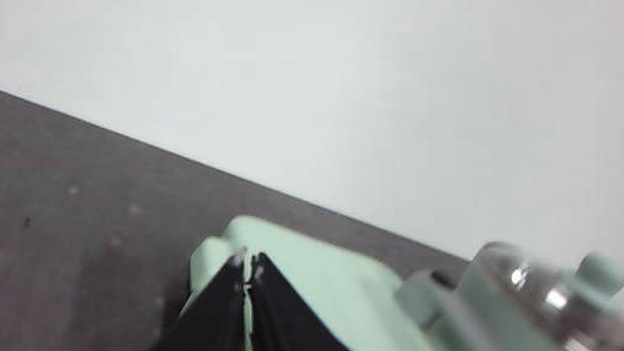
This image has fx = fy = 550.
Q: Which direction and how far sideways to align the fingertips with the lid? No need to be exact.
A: 239 mm to the right or so.
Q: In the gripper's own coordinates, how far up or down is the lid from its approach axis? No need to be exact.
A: Target offset 189 mm down.
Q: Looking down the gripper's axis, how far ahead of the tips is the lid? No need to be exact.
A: Around 239 mm to go.
